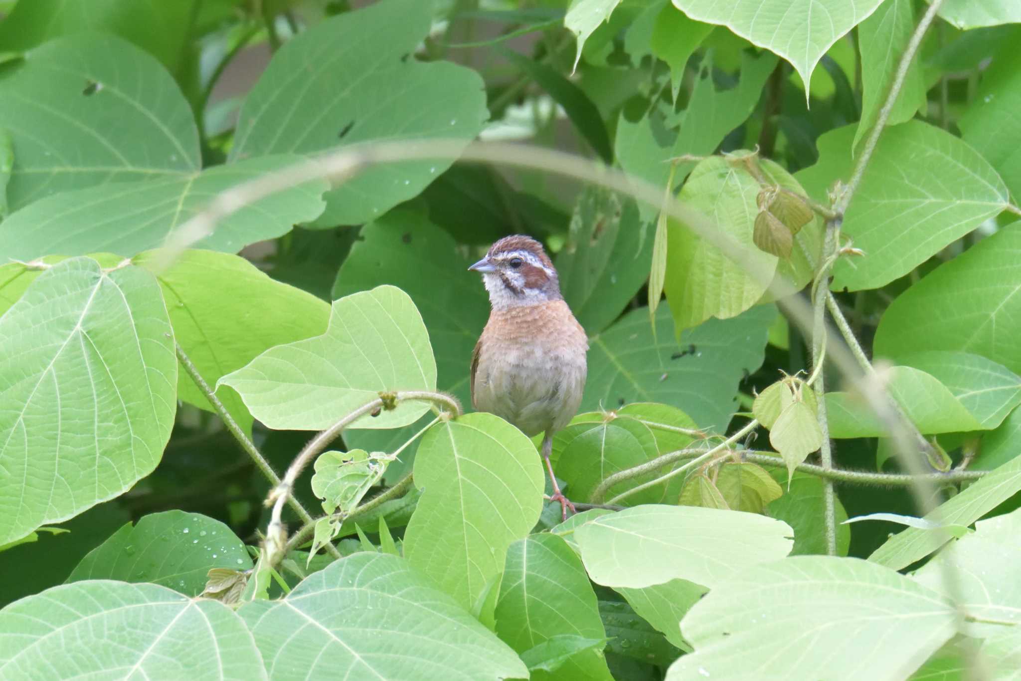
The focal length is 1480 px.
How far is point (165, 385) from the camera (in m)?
0.485
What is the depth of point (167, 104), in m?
0.718
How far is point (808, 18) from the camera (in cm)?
52.0
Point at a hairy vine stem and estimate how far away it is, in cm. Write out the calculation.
Position in the image: (237, 431)
Edge pixels: (176, 343), (337, 556)
Size in pixels = sqrt((337 - 176)**2 + (556 - 343)**2) = 267 px
Actual size ~ 8.9 cm
Distance from the camera = focal length * actual size / size in pixels = 1480 * 8.9 / 267 = 49.3 cm
